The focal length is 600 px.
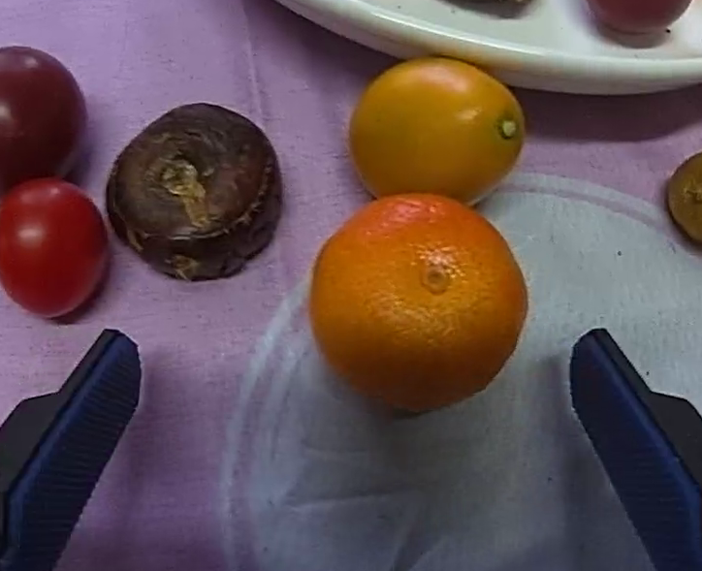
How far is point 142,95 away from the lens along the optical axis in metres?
0.161

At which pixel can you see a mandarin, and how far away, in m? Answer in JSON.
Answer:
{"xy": [419, 299], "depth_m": 0.105}

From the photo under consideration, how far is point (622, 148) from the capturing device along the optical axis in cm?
15.7

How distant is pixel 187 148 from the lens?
0.130m

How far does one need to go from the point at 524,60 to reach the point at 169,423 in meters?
0.113

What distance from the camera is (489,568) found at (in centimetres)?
11.2

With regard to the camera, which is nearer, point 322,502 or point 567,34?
point 322,502

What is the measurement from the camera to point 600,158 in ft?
0.510

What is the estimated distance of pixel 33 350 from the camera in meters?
0.129

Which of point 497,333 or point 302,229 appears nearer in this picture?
point 497,333

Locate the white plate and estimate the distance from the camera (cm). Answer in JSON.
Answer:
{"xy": [556, 65], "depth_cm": 12.4}

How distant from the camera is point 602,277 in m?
0.141

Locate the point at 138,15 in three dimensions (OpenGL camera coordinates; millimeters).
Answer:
(-73, 89, -176)

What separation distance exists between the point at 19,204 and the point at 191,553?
0.083 m

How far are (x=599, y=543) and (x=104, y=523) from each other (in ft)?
0.344

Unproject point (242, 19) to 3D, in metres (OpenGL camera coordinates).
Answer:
(-0.035, 0.083, -0.174)

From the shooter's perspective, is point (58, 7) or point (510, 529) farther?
point (58, 7)

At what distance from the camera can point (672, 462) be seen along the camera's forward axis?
76 millimetres

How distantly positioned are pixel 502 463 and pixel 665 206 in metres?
0.085
